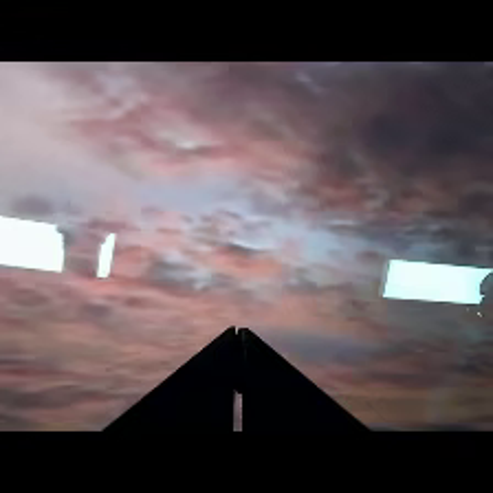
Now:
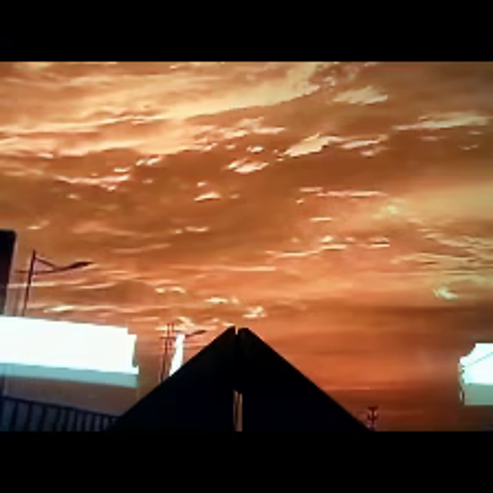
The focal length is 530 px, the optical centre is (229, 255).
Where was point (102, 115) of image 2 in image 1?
out of view
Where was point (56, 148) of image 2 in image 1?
out of view
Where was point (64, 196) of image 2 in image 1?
out of view
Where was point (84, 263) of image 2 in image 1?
out of view
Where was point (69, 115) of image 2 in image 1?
out of view
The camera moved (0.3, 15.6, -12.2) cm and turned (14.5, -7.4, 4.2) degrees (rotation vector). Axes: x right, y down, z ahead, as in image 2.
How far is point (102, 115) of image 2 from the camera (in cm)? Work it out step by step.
In image 1: out of view, so can't triangulate
Depth by eye: about 52.5 cm
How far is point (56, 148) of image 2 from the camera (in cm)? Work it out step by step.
In image 1: out of view, so can't triangulate
Depth by eye: about 52.2 cm
